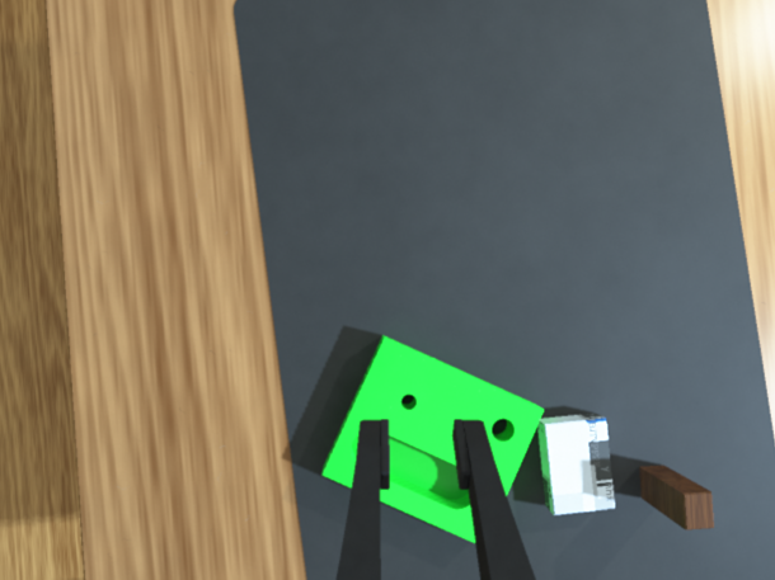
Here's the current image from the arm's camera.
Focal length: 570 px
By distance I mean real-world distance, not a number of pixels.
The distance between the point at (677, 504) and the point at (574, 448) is 63 mm.
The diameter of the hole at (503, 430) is 15 mm.
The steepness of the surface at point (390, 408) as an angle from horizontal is 0°.
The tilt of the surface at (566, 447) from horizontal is 0°.
